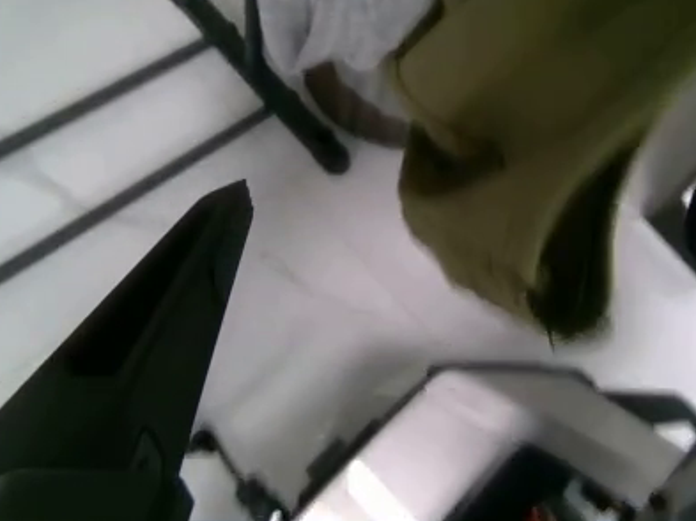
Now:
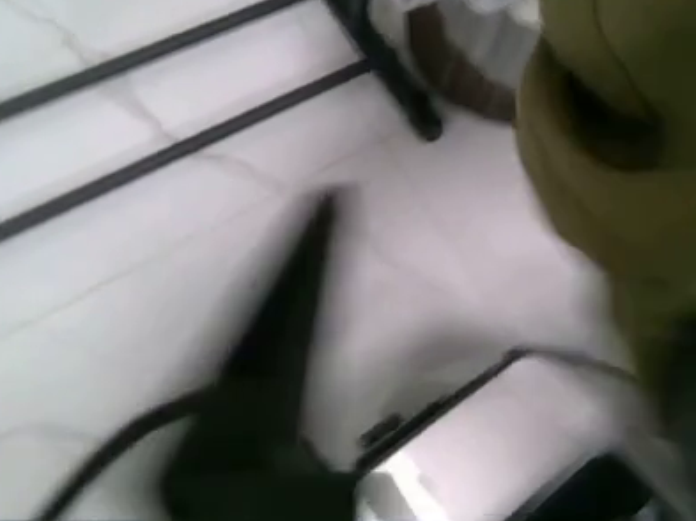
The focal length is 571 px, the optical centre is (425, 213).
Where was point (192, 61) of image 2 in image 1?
[93, 127]
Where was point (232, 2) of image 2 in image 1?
[128, 63]
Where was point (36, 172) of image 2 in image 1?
out of view
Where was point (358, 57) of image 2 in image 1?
[260, 103]
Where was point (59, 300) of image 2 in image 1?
out of view
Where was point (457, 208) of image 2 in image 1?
[373, 234]
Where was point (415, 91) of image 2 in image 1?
[318, 129]
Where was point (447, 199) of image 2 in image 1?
[362, 227]
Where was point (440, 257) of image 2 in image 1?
[363, 284]
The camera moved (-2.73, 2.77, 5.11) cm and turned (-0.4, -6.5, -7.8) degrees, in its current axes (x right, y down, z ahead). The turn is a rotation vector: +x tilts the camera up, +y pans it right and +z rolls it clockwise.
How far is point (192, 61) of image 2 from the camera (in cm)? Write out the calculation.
In image 1: (93, 127)
Lens distortion: small
Without the rotation = (93, 127) rotated by (0.4, 6.5, 7.8) degrees = (188, 90)
Disparity in y = 90 - 61 = 29 px
Pixels from centre = 90 - 213 = -123 px
Depth = (focal length * move down - pixels from centre * move ahead) / disparity = (571 * 2.77 - (-123) * 5.11) / 29 = (1581.67 - (-628.53)) / 29 = 2210.2 / 29 = 76.2 cm
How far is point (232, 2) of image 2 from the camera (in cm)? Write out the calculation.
In image 1: (128, 63)
Lens distortion: small
Without the rotation = (128, 63) rotated by (0.4, 6.5, 7.8) degrees = (227, 33)
Disparity in y = 33 - 2 = 31 px
Pixels from centre = 33 - 213 = -180 px
Depth = (focal length * move down - pixels from centre * move ahead) / disparity = (571 * 2.77 - (-180) * 5.11) / 31 = (1581.67 - (-919.8)) / 31 = 2501.47 / 31 = 80.7 cm
